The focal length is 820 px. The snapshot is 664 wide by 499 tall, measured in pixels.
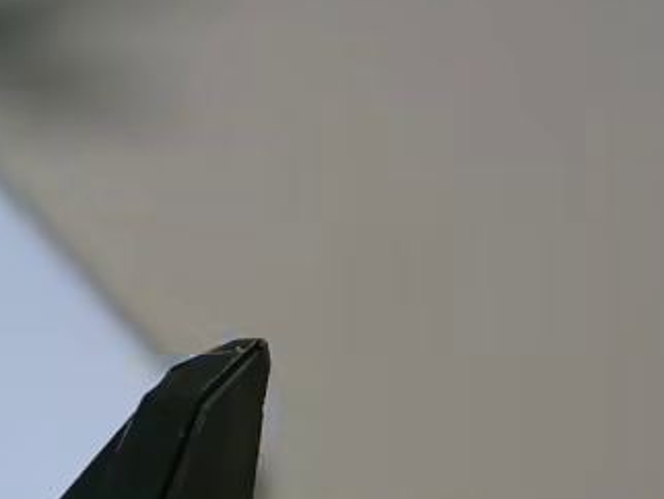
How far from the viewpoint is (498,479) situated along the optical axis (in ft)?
0.75

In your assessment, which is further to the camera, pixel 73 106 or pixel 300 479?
pixel 73 106

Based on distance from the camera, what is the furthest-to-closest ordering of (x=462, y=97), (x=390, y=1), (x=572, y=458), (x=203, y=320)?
(x=390, y=1) → (x=462, y=97) → (x=203, y=320) → (x=572, y=458)

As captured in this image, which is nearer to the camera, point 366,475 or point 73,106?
point 366,475

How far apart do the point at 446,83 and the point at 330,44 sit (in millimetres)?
58

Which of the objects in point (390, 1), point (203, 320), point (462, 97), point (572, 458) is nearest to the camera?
point (572, 458)

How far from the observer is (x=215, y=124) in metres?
0.34

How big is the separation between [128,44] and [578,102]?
0.652ft

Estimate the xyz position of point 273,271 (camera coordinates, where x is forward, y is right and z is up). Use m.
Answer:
(0.287, -0.020, -0.008)

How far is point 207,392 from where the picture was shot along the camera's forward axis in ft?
0.34

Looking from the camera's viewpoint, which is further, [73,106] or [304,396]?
[73,106]

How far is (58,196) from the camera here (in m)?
0.31

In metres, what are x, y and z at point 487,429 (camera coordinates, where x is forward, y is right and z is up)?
(0.241, 0.047, -0.055)

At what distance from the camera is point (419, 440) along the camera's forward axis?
0.24 meters

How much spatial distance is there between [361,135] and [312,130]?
0.02 meters

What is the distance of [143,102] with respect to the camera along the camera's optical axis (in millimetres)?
353

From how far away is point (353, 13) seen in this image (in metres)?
0.39

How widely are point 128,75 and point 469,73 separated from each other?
145 millimetres

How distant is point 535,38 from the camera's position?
1.233ft

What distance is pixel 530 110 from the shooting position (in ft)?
1.11

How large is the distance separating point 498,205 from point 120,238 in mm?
136

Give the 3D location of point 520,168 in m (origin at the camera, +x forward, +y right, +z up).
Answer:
(0.315, 0.074, 0.032)

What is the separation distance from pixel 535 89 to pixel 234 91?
0.418 ft
